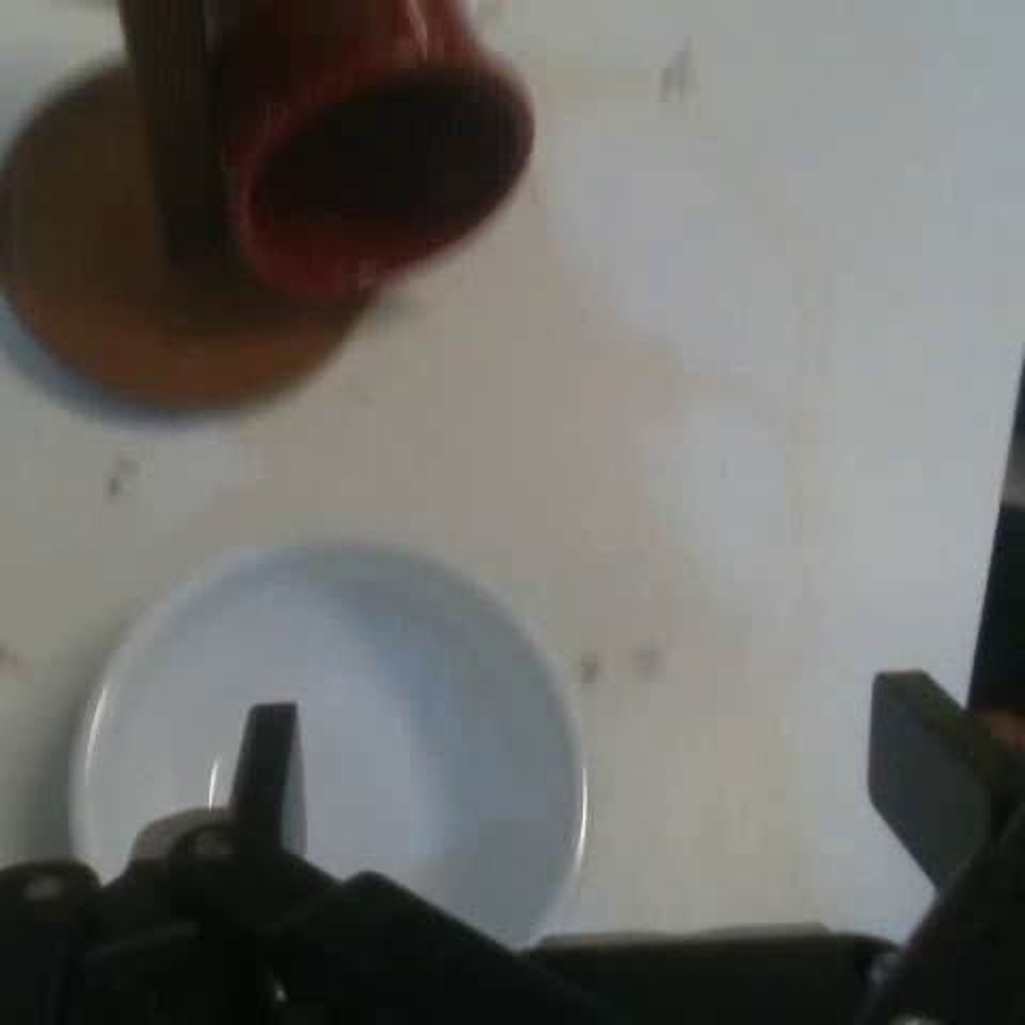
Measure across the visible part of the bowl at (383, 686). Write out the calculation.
True size ~ 15.1 cm
Edges: (94, 689), (585, 769)
Size in the image = sqrt((585 - 94)**2 + (769 - 689)**2) = 497 px
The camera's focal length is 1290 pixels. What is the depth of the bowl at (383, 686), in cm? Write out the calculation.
Depth = focal length * true size / size in the image = 1290 * 15.1 / 497 = 39.2 cm
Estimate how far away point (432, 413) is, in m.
0.465
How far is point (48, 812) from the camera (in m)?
0.418
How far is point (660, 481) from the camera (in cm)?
45.9
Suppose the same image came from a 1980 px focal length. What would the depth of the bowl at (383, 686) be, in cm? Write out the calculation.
Depth = focal length * true size / size in the image = 1980 * 15.1 / 497 = 60.2 cm
